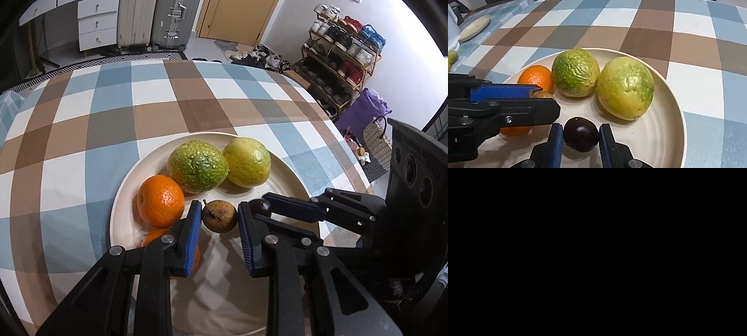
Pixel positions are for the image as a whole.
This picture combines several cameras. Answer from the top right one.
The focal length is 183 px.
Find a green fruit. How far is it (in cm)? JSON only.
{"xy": [575, 72], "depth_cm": 15.2}
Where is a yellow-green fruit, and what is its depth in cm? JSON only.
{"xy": [626, 88], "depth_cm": 12.8}
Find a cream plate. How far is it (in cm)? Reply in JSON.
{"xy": [676, 117], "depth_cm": 11.9}
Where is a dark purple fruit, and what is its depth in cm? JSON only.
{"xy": [581, 134], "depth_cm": 11.5}
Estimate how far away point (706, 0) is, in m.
0.259
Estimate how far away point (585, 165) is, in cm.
13.6
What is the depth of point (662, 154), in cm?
11.8
